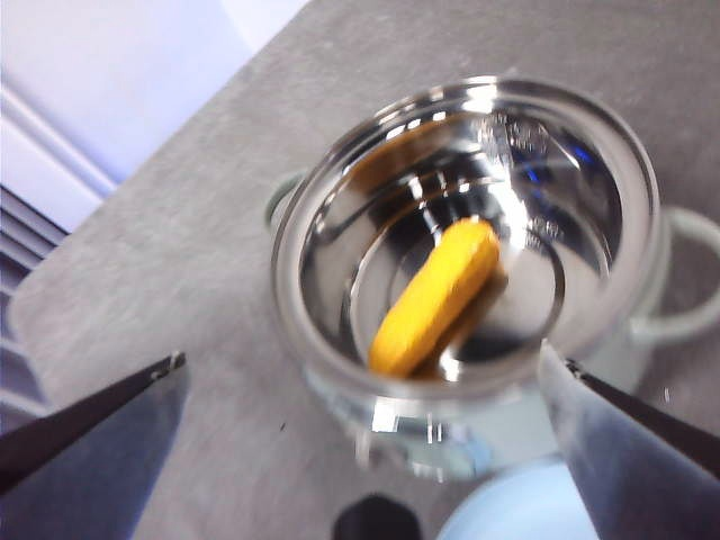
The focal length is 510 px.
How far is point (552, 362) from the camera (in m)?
0.126
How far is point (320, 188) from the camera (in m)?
0.371
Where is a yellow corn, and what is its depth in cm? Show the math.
Pixel: (438, 297)
Opposite edges: (410, 281), (458, 319)
Size in pixels = √((458 - 410)² + (319 - 281)²) = 61 px
True size ≈ 4.2 cm
Depth = focal length · true size / size in pixels = 510 · 4.2 / 61 = 35.1 cm
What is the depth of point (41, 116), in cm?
119.2
